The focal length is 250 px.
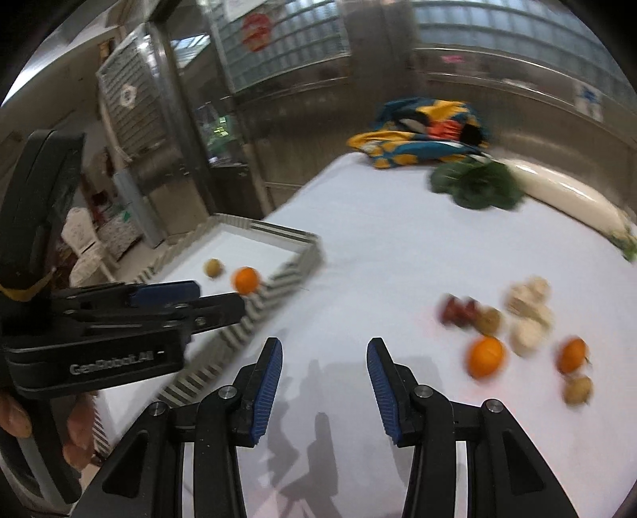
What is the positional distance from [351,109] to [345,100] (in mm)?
36

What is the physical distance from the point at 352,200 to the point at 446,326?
268 mm

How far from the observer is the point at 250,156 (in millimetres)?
1093

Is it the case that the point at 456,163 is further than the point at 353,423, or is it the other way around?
the point at 456,163

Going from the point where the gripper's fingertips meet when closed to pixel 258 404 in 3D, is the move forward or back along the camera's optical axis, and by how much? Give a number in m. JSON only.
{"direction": "back", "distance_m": 0.054}

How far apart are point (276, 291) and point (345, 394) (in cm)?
11.8

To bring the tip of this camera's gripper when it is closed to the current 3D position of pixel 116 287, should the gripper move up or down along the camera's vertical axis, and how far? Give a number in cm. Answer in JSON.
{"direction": "up", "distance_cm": 3.3}

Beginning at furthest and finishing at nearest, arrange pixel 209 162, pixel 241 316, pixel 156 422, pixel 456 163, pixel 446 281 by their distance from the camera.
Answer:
pixel 209 162 > pixel 456 163 > pixel 446 281 > pixel 241 316 > pixel 156 422

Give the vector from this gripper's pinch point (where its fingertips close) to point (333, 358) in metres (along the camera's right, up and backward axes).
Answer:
(0.010, -0.026, -0.070)

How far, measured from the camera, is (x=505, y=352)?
139 mm

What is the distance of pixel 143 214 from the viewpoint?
6.794 ft

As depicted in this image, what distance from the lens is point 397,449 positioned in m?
0.135

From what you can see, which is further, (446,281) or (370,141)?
(370,141)

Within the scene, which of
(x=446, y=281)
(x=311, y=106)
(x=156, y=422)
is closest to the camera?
(x=156, y=422)

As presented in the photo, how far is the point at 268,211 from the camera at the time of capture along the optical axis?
4.328 ft

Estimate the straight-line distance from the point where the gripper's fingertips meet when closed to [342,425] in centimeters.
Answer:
7.4

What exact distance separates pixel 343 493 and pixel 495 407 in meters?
0.124

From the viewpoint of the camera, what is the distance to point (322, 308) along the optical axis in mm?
240

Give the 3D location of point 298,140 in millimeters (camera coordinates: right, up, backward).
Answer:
(-86, 561, -846)

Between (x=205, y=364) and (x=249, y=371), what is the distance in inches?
4.99

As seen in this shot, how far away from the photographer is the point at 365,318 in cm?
22.1

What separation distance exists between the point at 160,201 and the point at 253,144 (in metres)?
1.453

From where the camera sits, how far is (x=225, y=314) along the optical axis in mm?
133

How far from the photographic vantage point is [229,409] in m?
0.069

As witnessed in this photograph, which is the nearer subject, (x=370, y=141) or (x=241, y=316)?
(x=241, y=316)

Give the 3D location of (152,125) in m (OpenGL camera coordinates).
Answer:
(-1.285, 1.204, -1.258)

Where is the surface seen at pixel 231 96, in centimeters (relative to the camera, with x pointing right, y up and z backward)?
(-40.6, 85.7, -83.6)
